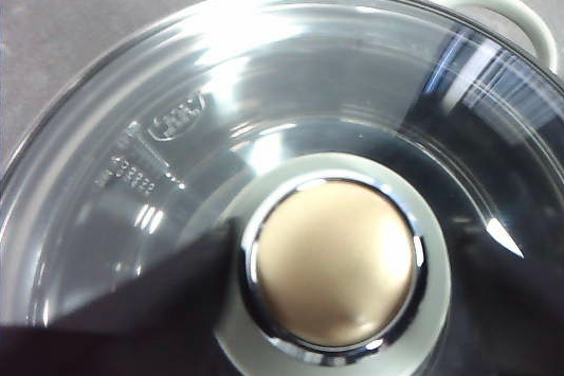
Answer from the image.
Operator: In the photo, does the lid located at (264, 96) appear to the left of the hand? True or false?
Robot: True
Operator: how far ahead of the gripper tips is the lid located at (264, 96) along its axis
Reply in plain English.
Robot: The axial distance from the jaws to the lid located at (264, 96) is 10.1 cm.
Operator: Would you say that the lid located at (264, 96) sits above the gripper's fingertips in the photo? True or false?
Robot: True.
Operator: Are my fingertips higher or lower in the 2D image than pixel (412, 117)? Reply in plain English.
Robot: The fingertips are lower in the 2D image.
